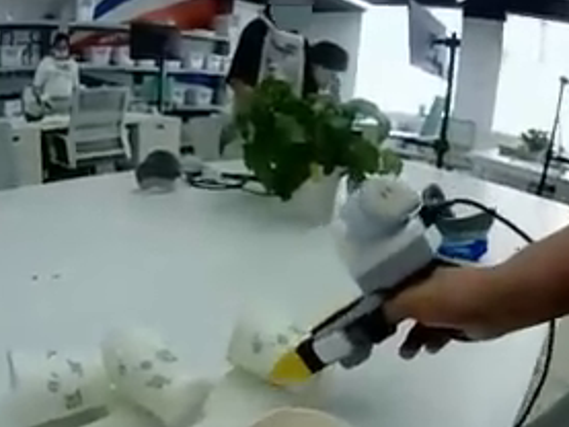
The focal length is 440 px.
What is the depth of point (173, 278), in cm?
63.4
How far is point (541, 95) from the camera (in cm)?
448.8
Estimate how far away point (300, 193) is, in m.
0.938
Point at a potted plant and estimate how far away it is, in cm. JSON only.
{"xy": [305, 142], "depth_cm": 83.3}
